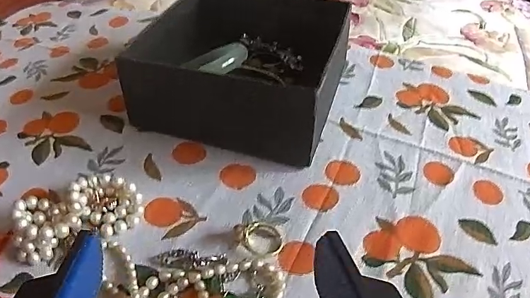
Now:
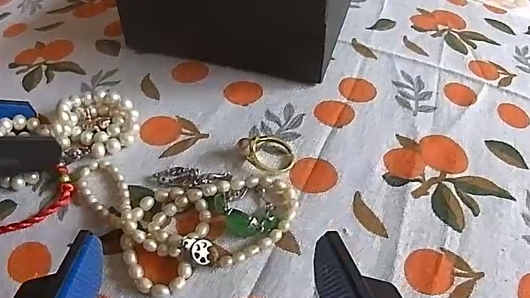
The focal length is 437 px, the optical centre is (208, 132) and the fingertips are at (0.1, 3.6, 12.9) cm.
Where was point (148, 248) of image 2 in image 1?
out of view
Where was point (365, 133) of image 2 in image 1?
[348, 216]
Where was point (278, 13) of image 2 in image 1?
[268, 105]
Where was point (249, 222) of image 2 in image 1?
out of view
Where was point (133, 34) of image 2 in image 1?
[136, 114]
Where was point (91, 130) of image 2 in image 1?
[100, 211]
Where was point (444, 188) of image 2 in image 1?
[416, 268]
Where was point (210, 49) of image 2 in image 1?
[207, 133]
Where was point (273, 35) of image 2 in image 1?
[265, 124]
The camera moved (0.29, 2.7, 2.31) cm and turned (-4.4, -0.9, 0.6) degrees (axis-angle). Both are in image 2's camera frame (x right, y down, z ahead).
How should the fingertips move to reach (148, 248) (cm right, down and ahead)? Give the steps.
In image 1: out of view, so can't triangulate
Estimated depth ≈ 16.2 cm
Right of the camera = (x - centre x) * depth / focal length = (148 - 208) * 16.2 / 437 = -2.2 cm
Down from the camera = (y - centre y) * depth / focal length = (248 - 132) * 16.2 / 437 = 4.3 cm
Offset = (right, down, depth) - fingertips = (-2.2, 4.3, 16.2) - (0.1, 3.6, 12.9) = (-2.3, 0.7, 3.3) cm
Would closing now pinch that exact spot? no
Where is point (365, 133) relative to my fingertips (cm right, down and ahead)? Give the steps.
In image 1: (348, 216)
Lens distortion: too large to triangulate
Estimated depth ≈ 20.3 cm
Right of the camera ≈ 7.7 cm
Down from the camera ≈ 0.0 cm
Offset = (right, down, depth) - fingertips = (7.7, 0.0, 20.3) - (0.1, 3.6, 12.9) = (7.6, -3.6, 7.4) cm
Would closing now pinch that exact spot? no
